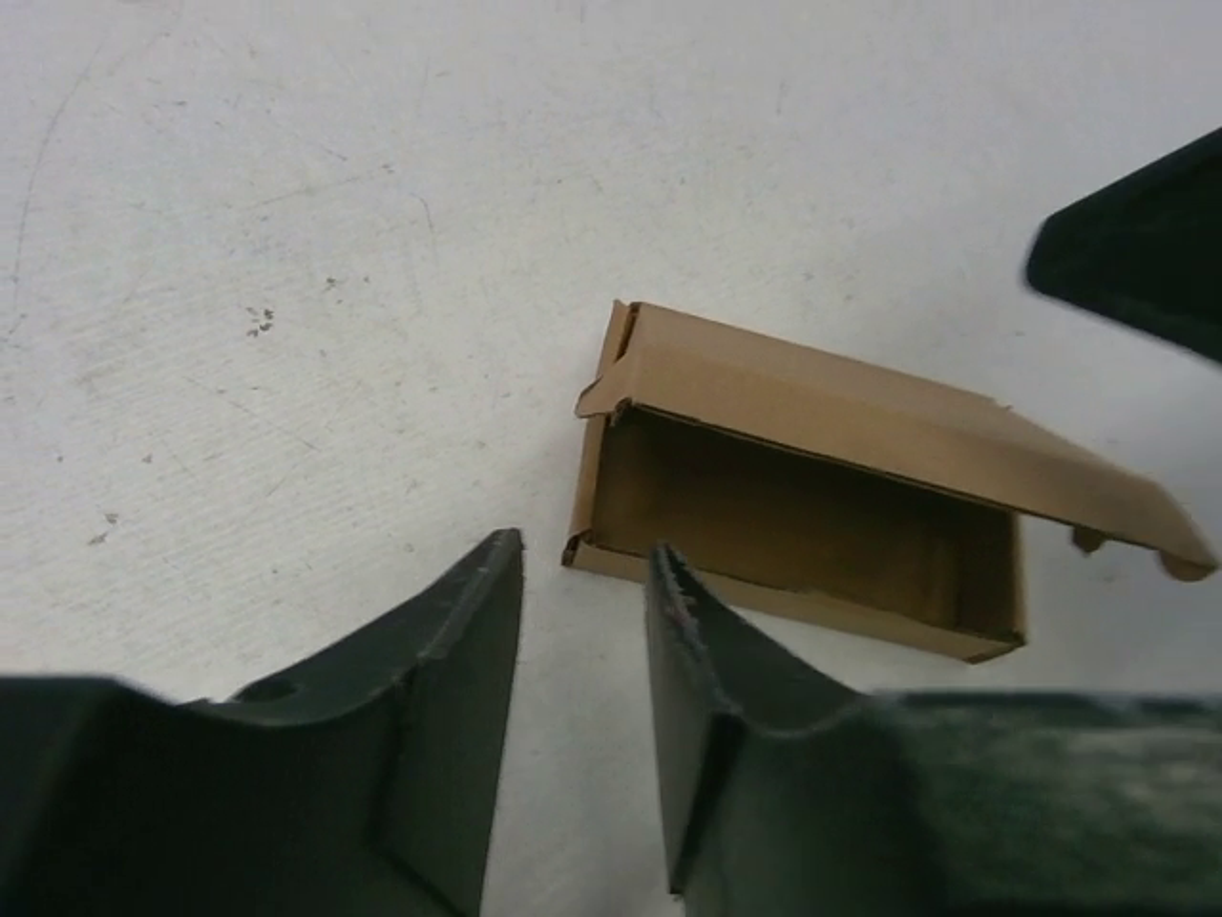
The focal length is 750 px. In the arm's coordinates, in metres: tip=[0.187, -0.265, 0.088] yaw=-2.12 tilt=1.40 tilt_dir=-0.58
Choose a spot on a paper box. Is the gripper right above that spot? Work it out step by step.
Paper box: pixel (802, 518)
Going straight down, the gripper lands at: (541, 648)
Error right in the image ≈ 0.081 m
Error up in the image ≈ 0.046 m
Image right, in the arm's axes = (cos(yaw), sin(yaw)) = (cos(-2.12), sin(-2.12)) = (-0.522, -0.853)
Image up, in the arm's axes = (-sin(yaw), cos(yaw)) = (0.853, -0.522)
Move = error right × image right + error up × image up = 0.081 × (-0.522, -0.853) + 0.046 × (0.853, -0.522) = (-0.003, -0.093) m
Target = tip + move = (0.187, -0.265) + (-0.003, -0.093) = (0.184, -0.358) m
Distance to move = √((-0.003)² + (-0.093)²) = 0.093 m
Lined up (within 0.02 m)? 0.093 ≥ 0.02, so no
